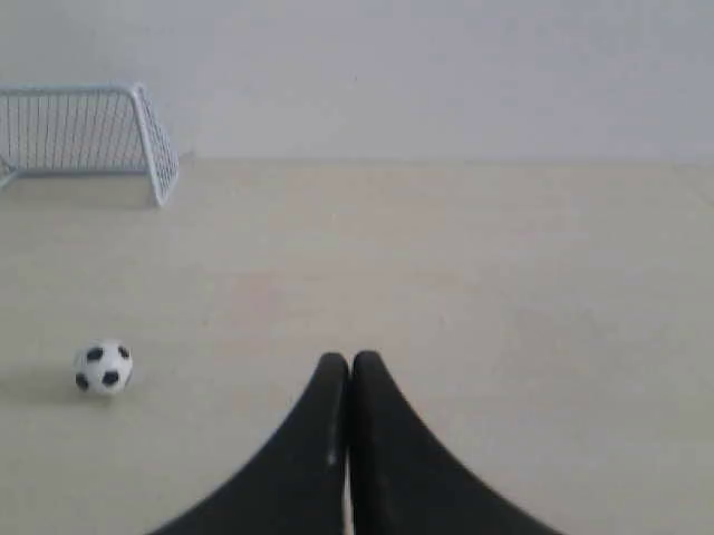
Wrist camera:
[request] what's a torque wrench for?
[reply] it tightens bolts or nuts to a set amount of turning force.
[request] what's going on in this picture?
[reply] a dark gripper points out over a plain, pale surface with a black and white ball on the left and a netted goal frame behind it.
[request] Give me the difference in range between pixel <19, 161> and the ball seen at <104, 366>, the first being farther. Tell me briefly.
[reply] Something like 295 millimetres.
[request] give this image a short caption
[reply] gripper facing a toy soccer scene
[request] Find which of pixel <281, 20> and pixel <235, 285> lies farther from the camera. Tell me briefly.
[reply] Farther: pixel <281, 20>
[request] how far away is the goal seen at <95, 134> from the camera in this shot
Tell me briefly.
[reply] 614 millimetres, roughly.
